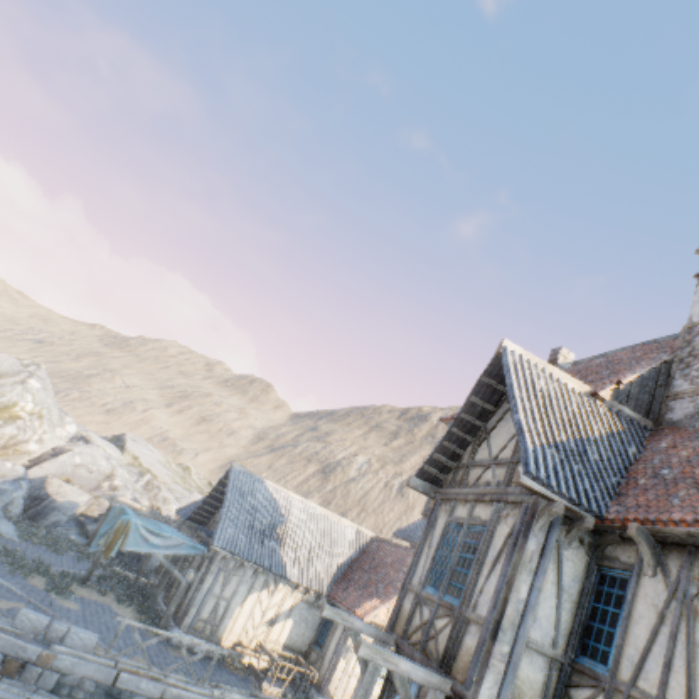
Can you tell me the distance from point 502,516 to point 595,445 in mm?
2216

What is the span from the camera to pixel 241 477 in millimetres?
23002

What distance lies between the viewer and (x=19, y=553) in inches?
836

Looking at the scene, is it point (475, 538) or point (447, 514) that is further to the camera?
point (447, 514)

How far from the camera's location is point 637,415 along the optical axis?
11077mm

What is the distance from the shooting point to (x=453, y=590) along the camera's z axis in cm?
904

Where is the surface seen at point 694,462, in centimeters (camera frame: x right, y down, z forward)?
(539, 177, 803)

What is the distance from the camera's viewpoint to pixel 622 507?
752 centimetres

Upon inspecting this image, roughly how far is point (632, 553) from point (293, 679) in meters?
15.5

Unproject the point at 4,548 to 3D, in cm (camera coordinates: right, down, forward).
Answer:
(-1274, 745, 2086)

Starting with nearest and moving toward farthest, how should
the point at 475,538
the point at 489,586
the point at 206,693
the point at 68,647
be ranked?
the point at 489,586 < the point at 475,538 < the point at 68,647 < the point at 206,693

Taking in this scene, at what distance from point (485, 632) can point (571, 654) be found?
1.23m

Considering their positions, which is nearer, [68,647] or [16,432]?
[68,647]

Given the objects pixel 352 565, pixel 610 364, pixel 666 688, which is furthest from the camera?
pixel 352 565

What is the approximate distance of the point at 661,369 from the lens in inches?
461

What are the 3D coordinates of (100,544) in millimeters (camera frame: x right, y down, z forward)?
(-9062, 7234, 20372)

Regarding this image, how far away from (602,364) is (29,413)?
30.8 metres

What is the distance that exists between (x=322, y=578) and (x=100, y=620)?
26.8ft

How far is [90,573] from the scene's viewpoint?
21479 millimetres

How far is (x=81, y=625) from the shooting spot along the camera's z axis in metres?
16.9

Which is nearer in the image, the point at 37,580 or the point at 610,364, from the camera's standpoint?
the point at 610,364

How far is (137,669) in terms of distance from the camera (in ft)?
49.2

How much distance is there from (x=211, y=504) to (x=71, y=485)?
11.8m
